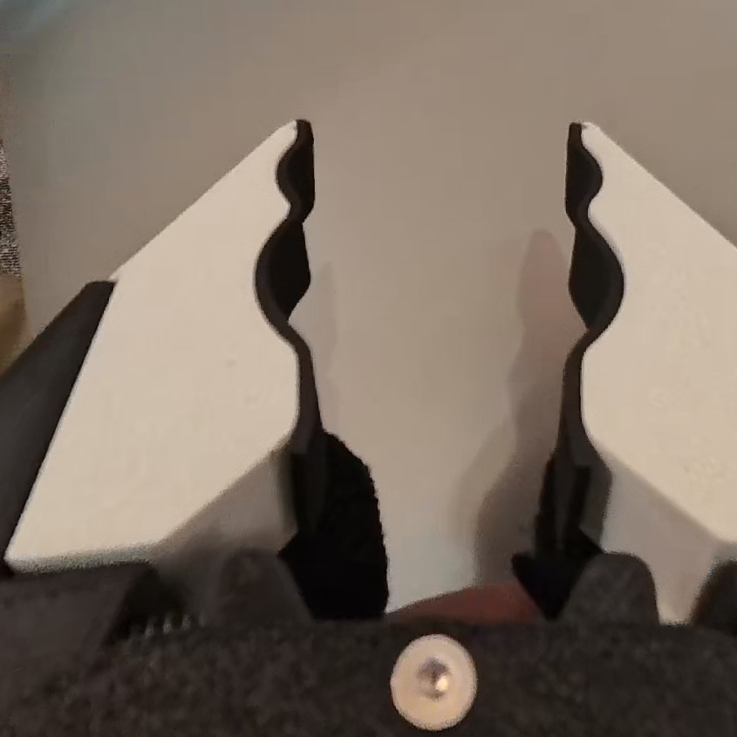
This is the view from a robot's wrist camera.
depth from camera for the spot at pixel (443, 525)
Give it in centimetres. 17.4 cm
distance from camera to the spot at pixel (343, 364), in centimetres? 19.9 cm
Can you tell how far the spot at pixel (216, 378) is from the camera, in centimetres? 8.3 cm
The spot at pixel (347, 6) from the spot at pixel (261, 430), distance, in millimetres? 224 mm
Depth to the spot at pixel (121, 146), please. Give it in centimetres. 27.6 cm
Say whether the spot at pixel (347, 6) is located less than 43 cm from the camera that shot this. Yes
